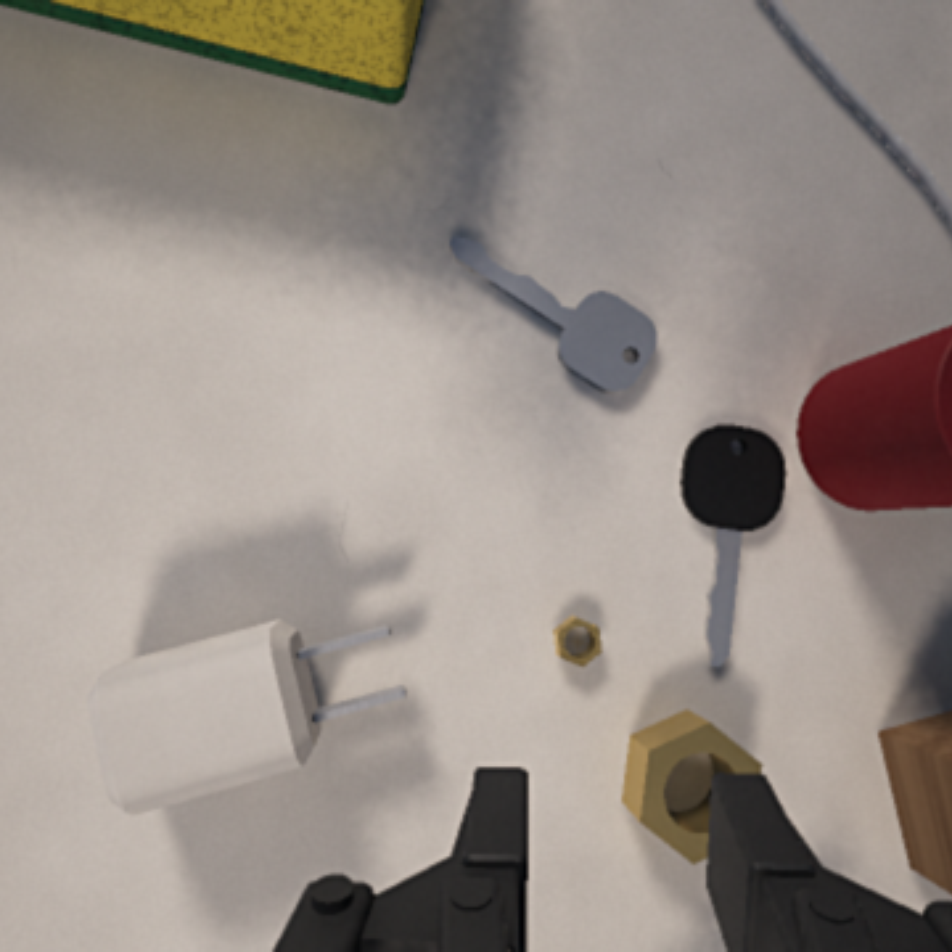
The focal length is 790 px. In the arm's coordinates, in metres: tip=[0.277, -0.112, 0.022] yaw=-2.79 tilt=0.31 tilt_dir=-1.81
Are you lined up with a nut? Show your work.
Nut: at (591, 649)
Going straight down, the gripper lands at: (534, 722)
Offset right in the image ≈ 0.012 m
Offset up in the image ≈ 0.017 m
Image right, in the arm's axes = (cos(yaw), sin(yaw)) = (cos(-2.79), sin(-2.79)) = (-0.939, -0.344)
Image up, in the arm's axes = (-sin(yaw), cos(yaw)) = (0.344, -0.939)
Move = offset right × image right + offset up × image up = 0.012 × (-0.939, -0.344) + 0.017 × (0.344, -0.939) = (-0.005, -0.020) m
New position = tip + move = (0.277, -0.112) + (-0.005, -0.020) = (0.272, -0.132) m
Length of the move = √((-0.005)² + (-0.020)²) = 0.021 m
Lined up (within 0.02 m)? 0.021 ≥ 0.02, so no
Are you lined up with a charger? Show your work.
Charger: at (212, 715)
Going straight down, the gripper lands at: (534, 722)
Offset right in the image ≈ -0.064 m
Offset up in the image ≈ 0.009 m
Image right, in the arm's axes = (cos(yaw), sin(yaw)) = (cos(-2.79), sin(-2.79)) = (-0.939, -0.344)
Image up, in the arm's axes = (-sin(yaw), cos(yaw)) = (0.344, -0.939)
Move = offset right × image right + offset up × image up = -0.064 × (-0.939, -0.344) + 0.009 × (0.344, -0.939) = (0.063, 0.014) m
New position = tip + move = (0.277, -0.112) + (0.063, 0.014) = (0.340, -0.098) m
Length of the move = √(0.063² + 0.014²) = 0.065 m
Lined up (within 0.02 m)? 0.065 ≥ 0.02, so no
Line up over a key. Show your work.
Key: at (731, 511)
Going straight down, the gripper lands at: (534, 722)
Offset right in the image ≈ 0.046 m
Offset up in the image ≈ 0.049 m
Image right, in the arm's axes = (cos(yaw), sin(yaw)) = (cos(-2.79), sin(-2.79)) = (-0.939, -0.344)
Image up, in the arm's axes = (-sin(yaw), cos(yaw)) = (0.344, -0.939)
Move = offset right × image right + offset up × image up = 0.046 × (-0.939, -0.344) + 0.049 × (0.344, -0.939) = (-0.026, -0.062) m
New position = tip + move = (0.277, -0.112) + (-0.026, -0.062) = (0.251, -0.174) m
Length of the move = √((-0.026)² + (-0.062)²) = 0.067 m
Lined up already (within 0.02 m)? 0.067 ≥ 0.02, so no
